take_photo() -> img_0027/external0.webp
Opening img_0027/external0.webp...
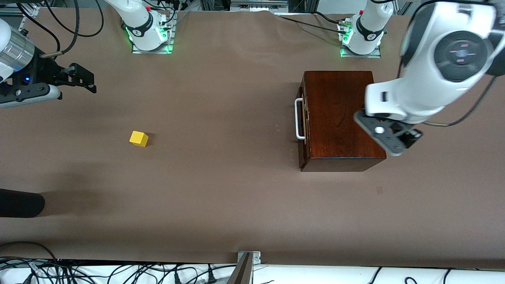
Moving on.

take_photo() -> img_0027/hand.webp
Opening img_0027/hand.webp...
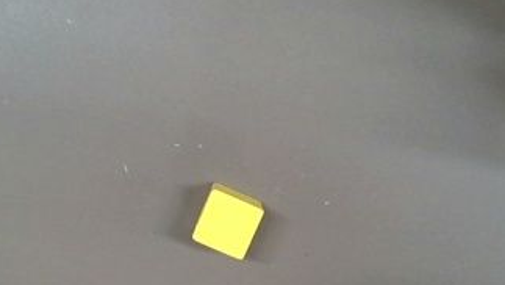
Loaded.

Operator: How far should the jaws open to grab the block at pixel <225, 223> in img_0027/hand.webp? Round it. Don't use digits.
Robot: Six centimetres
